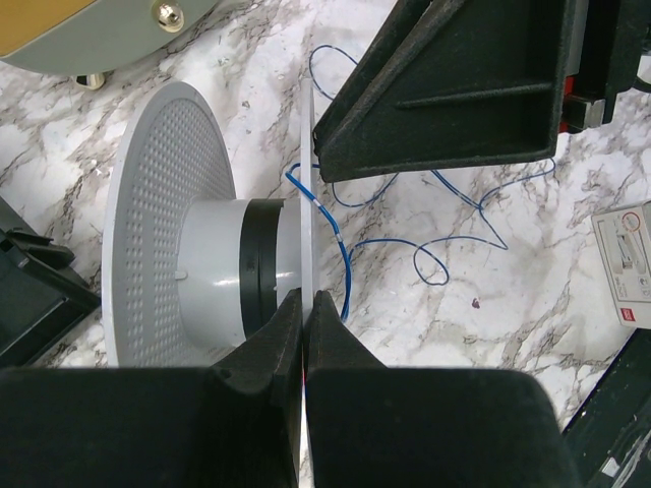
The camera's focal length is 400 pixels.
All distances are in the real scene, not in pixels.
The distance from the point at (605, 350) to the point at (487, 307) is 0.13m.
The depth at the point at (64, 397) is 0.03m.
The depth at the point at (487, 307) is 0.37m.
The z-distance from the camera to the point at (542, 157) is 0.13m.
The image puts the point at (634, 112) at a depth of 0.40m.
